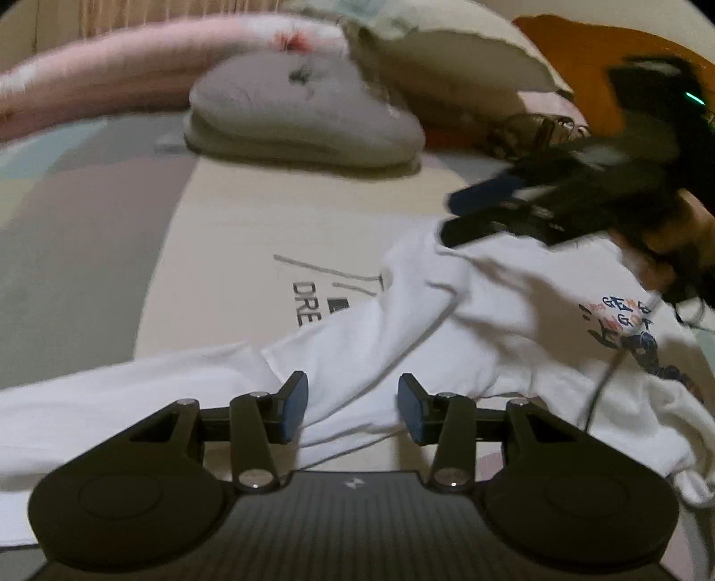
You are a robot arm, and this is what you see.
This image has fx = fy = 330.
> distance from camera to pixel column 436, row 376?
17.7 cm.
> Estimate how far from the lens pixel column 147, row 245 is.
21.4 cm.
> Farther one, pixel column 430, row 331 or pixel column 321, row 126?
Pixel column 321, row 126.
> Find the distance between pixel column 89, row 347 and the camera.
14.4 cm.
